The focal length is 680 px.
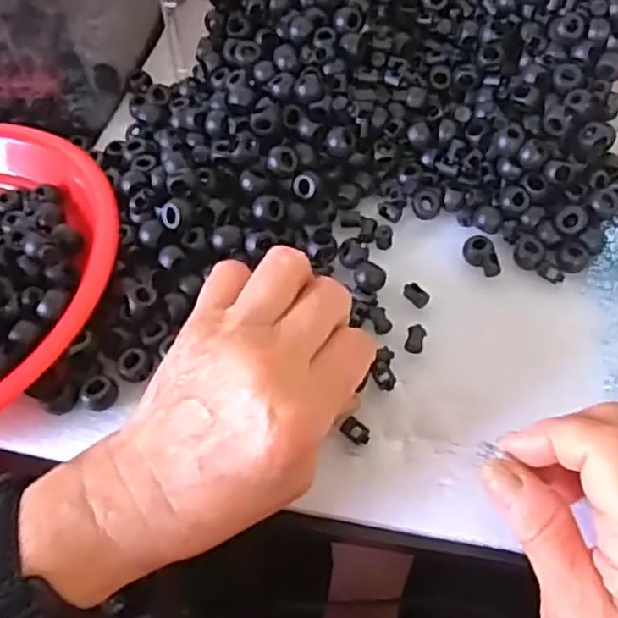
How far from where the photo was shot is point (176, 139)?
16.51 inches

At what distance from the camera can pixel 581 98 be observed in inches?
14.96

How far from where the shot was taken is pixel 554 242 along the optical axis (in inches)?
14.54

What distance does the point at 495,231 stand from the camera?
15.17 inches

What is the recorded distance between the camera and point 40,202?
16.13 inches

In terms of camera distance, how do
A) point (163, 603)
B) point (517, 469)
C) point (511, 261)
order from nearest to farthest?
point (517, 469), point (511, 261), point (163, 603)

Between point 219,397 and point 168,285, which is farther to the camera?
point 168,285

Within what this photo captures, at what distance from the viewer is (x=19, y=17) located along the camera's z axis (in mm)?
513

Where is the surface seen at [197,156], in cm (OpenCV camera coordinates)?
(-6.5, -9.0, 40.5)

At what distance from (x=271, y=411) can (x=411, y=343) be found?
0.391 feet

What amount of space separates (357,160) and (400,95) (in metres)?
0.050

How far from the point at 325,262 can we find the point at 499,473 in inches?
6.35

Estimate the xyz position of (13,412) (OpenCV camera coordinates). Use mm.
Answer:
(-142, 50, 346)

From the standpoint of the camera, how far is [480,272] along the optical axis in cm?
37.4

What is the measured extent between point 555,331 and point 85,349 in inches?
9.51

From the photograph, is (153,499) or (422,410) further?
(422,410)

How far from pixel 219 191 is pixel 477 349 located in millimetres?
172

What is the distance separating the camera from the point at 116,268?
379mm

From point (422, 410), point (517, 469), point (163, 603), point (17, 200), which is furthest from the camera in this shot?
point (163, 603)

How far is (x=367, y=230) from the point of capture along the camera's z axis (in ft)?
1.284

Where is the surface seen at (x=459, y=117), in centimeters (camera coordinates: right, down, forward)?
(9.2, -11.7, 40.3)

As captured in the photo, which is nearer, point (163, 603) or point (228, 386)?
point (228, 386)

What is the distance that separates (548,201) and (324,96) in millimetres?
146
